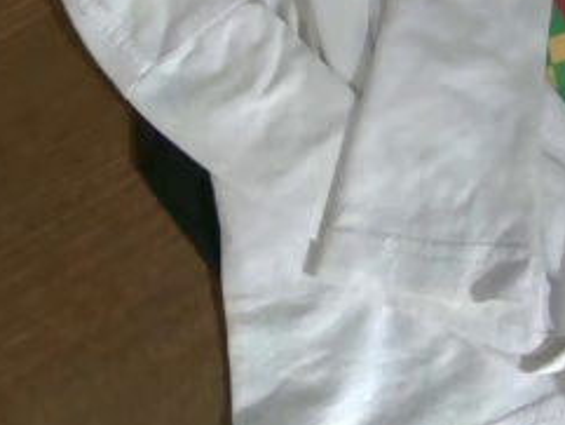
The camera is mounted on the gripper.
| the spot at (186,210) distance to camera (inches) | 11.5 |
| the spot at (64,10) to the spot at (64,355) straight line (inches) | 5.4 |
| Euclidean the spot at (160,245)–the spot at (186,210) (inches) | 0.7 |
